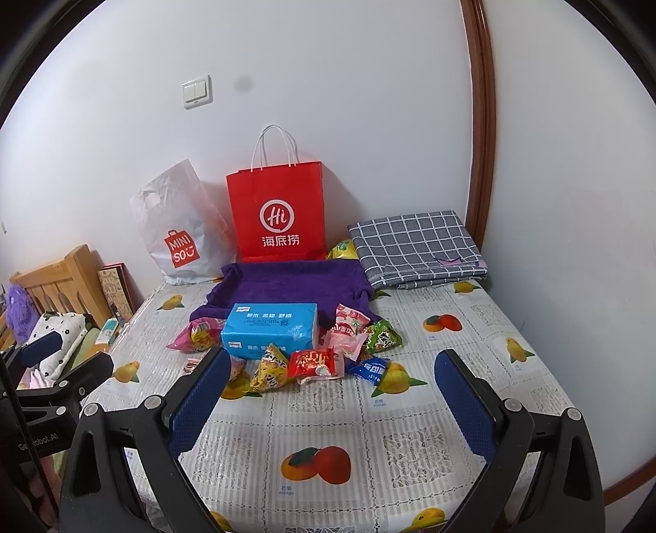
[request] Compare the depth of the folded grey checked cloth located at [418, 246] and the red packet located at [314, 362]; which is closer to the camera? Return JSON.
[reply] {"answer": "red packet"}
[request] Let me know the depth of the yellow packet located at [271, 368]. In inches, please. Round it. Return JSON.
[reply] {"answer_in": 13}
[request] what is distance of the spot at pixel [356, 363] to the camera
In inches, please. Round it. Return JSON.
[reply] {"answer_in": 15}
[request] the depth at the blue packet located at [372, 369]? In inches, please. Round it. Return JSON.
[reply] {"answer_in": 14}
